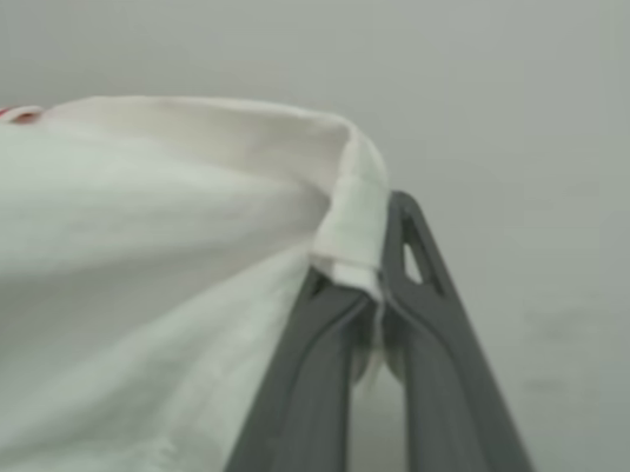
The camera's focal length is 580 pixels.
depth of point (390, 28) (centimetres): 54
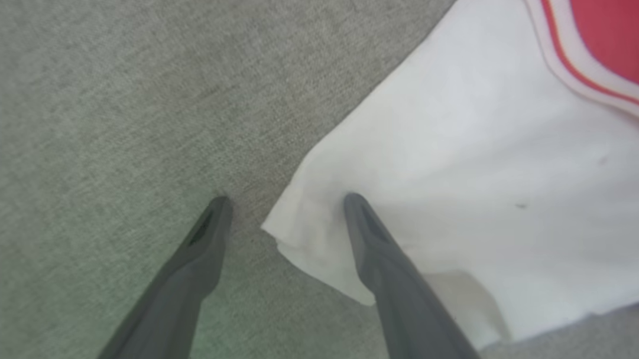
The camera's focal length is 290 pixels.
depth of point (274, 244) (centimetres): 10
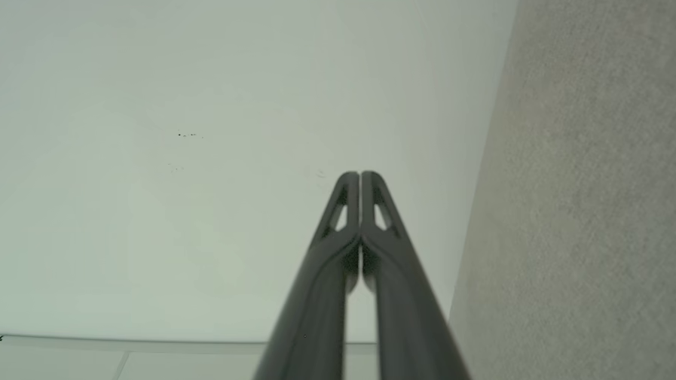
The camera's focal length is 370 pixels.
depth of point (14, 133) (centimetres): 66
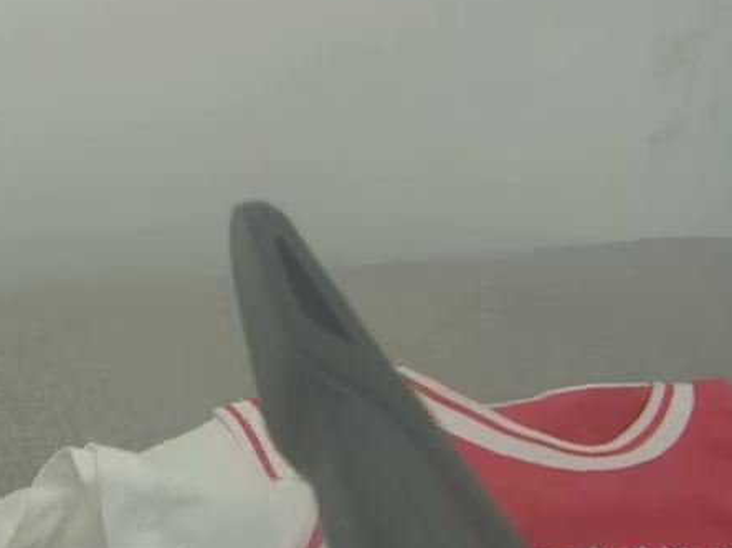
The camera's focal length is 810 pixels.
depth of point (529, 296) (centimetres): 55
